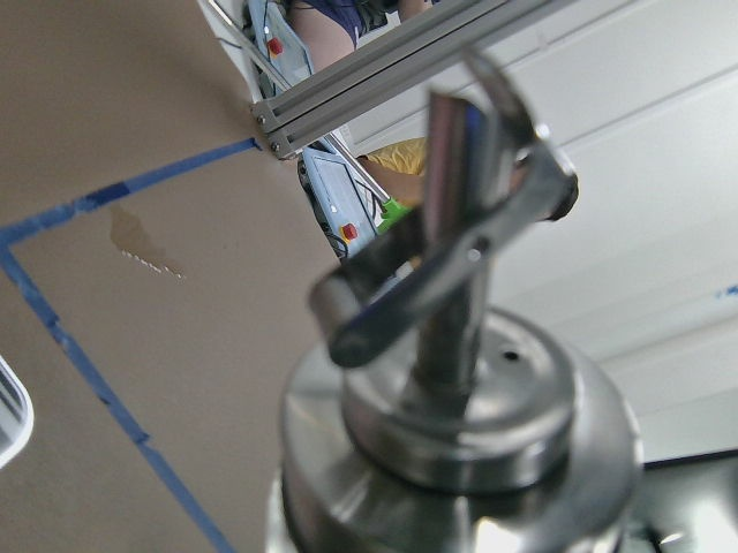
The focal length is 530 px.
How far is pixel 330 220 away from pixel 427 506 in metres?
0.81

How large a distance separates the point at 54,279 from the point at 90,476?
0.11 m

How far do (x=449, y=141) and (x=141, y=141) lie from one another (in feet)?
1.16

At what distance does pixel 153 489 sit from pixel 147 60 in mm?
355

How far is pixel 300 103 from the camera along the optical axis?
1.909ft

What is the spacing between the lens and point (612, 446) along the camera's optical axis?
0.13m

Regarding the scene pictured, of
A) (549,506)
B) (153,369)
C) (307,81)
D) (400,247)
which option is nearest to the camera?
(549,506)

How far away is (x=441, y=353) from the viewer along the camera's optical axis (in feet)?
0.45

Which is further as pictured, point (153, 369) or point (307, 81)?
point (307, 81)

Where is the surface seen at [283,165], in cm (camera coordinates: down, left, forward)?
(-13.0, 10.3, 63.1)

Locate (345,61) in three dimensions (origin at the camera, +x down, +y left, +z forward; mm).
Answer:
(-223, 26, 557)

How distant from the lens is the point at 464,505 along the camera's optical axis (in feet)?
0.41

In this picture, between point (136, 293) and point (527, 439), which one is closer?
point (527, 439)

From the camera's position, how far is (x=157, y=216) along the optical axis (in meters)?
0.39

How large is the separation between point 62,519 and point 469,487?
8.29 inches

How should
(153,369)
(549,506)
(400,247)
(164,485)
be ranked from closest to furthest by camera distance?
(549,506) → (400,247) → (164,485) → (153,369)

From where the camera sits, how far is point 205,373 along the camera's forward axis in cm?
36.8

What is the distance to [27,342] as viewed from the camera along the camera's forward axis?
0.856ft

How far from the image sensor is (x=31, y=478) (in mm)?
237

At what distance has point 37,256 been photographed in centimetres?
28.6

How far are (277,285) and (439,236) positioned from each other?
395 millimetres

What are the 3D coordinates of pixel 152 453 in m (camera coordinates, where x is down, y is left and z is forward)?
(0.101, 0.123, 0.301)

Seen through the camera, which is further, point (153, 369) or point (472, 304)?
point (153, 369)
